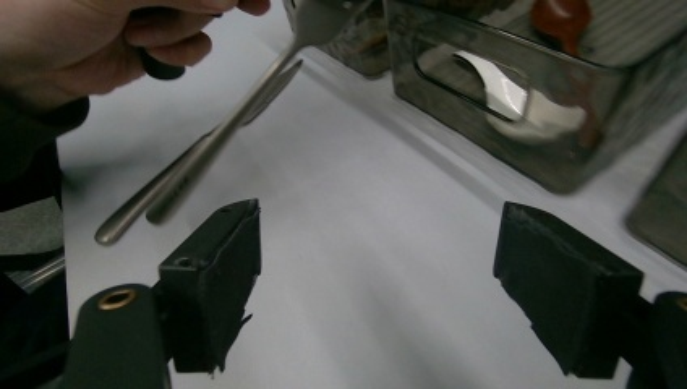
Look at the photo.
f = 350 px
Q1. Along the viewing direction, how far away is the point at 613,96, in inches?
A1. 5.4

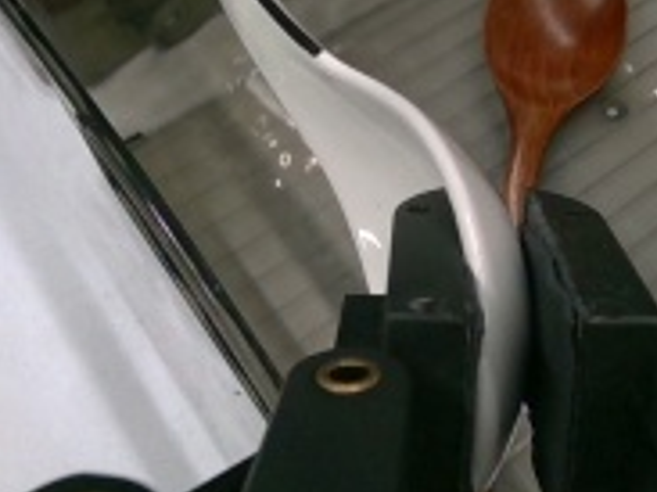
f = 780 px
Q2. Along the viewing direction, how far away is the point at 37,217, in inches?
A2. 8.6

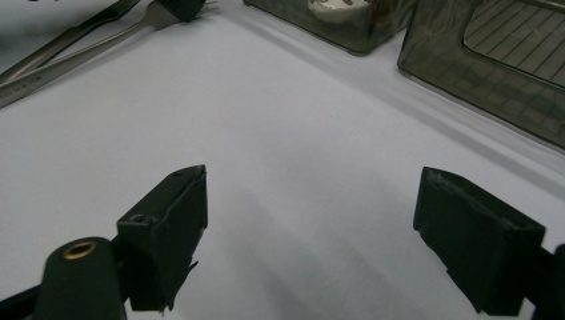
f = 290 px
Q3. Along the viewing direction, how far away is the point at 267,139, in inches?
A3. 6.7

